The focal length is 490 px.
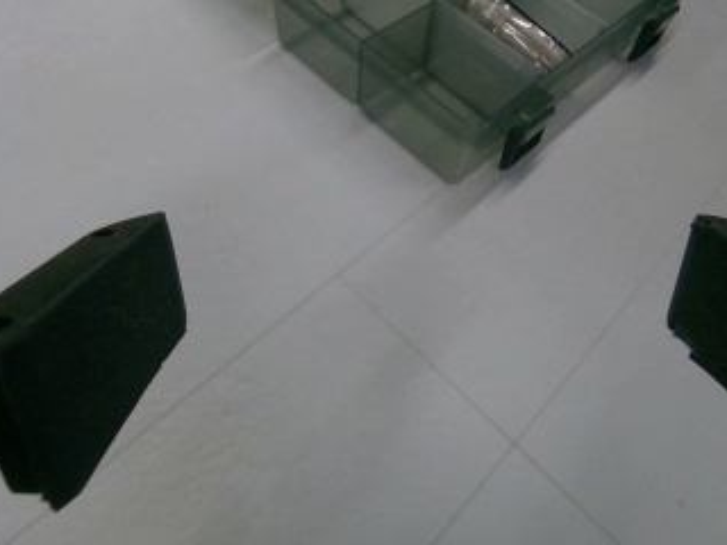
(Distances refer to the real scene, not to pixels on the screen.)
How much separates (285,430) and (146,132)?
0.15 metres

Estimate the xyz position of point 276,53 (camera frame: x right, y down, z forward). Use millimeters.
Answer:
(-45, -114, 259)

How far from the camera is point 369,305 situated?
0.20m

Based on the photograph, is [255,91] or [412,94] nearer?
[412,94]

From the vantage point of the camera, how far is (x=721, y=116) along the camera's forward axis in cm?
25.6

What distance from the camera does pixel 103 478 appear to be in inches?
6.43

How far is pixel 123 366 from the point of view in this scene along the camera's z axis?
0.08m

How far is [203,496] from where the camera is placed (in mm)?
162

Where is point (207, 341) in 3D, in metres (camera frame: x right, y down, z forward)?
(-0.057, 0.026, 0.186)

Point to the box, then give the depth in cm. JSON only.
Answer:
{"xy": [446, 78], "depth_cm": 24.8}

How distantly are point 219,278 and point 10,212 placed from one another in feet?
0.30

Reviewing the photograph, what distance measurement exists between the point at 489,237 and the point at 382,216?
0.05 m

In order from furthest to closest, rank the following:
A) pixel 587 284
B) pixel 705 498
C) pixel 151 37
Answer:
pixel 151 37 → pixel 587 284 → pixel 705 498

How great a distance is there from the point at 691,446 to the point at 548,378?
0.188 ft

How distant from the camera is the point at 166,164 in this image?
8.79 inches

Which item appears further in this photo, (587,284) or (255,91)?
(255,91)

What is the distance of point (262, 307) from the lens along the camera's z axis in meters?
0.19

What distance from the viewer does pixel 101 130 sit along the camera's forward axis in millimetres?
230
